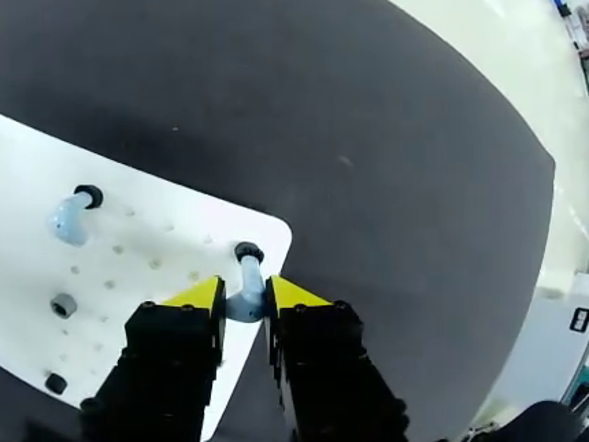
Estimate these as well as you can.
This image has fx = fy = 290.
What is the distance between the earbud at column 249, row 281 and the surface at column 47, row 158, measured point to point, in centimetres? Straight line: 11.5 centimetres.
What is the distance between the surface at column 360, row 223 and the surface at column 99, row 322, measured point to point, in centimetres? Straight line: 15.5 centimetres.
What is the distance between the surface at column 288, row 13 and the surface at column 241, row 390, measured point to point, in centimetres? Straight line: 23.2 centimetres.
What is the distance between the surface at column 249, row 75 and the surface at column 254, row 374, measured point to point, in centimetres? Straight line: 17.1 centimetres.
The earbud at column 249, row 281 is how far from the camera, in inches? About 4.2 inches from the camera.
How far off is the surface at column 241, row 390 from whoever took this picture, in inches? Its depth is about 6.1 inches.
